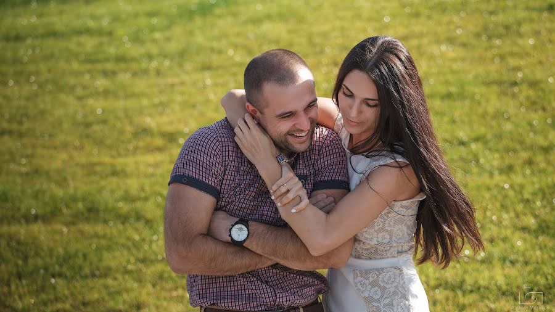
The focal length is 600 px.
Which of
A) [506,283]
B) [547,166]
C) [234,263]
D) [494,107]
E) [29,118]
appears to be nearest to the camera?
[234,263]

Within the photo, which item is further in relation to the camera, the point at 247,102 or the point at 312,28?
the point at 312,28

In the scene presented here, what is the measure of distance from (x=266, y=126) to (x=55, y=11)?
14274mm

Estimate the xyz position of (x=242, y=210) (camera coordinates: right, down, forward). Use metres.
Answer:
(-0.23, 0.35, 3.88)

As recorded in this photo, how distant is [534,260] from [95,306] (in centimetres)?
464

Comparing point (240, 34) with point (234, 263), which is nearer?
point (234, 263)

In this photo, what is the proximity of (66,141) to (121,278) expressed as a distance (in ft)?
14.0

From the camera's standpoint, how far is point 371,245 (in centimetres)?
390

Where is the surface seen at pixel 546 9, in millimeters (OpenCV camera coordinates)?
(5198, -2835, 11594)

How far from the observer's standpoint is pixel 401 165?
148 inches

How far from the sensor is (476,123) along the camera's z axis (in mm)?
8938

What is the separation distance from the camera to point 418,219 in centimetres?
411

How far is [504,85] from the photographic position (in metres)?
9.73

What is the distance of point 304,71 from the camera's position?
390 cm

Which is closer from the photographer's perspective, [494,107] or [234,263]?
[234,263]

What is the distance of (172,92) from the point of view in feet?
37.6

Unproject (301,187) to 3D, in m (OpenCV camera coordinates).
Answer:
(0.15, 0.20, 3.69)

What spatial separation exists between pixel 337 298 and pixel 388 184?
935mm

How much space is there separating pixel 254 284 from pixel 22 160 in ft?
23.8

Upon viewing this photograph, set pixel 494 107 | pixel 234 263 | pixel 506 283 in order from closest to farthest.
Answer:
1. pixel 234 263
2. pixel 506 283
3. pixel 494 107

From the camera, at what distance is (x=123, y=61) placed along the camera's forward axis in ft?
42.7

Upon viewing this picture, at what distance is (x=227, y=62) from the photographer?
39.7 ft

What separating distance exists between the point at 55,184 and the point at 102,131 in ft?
5.48
